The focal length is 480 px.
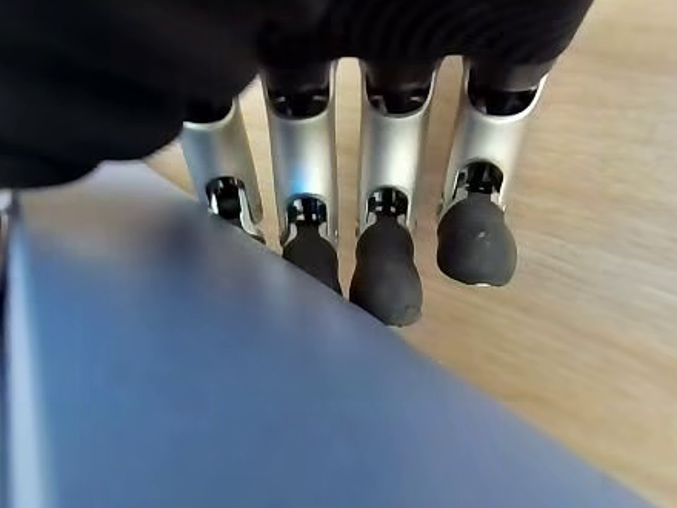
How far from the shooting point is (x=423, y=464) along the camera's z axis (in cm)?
6.8

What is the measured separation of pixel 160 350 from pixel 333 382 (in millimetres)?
28

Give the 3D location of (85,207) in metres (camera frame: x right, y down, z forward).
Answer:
(-0.064, -0.012, 0.118)

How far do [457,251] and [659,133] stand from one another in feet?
0.192

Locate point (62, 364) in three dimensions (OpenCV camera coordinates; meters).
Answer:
(-0.038, 0.015, 0.062)

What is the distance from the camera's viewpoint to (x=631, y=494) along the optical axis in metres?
0.077

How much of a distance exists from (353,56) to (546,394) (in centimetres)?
15.9

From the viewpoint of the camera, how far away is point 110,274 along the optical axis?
3.53 inches

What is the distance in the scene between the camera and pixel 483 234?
0.125 meters

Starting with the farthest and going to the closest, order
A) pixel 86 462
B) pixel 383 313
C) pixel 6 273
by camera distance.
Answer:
pixel 383 313
pixel 6 273
pixel 86 462

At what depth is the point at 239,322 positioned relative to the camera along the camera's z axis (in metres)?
0.086

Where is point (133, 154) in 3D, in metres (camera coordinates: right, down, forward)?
(-0.031, -0.015, 0.072)

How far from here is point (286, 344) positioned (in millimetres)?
84

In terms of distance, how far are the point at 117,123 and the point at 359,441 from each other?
0.056 metres

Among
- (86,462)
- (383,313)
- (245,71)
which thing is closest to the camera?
(86,462)

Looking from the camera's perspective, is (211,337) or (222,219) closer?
(211,337)

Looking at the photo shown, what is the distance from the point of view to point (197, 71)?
0.208 ft

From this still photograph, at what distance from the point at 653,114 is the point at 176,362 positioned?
5.10 inches

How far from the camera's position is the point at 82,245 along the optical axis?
9.9 cm

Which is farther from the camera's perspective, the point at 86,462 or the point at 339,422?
the point at 339,422

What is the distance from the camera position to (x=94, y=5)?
1.98 inches

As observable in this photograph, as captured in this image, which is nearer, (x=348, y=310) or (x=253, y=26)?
(x=253, y=26)

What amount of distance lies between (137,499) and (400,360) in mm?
53
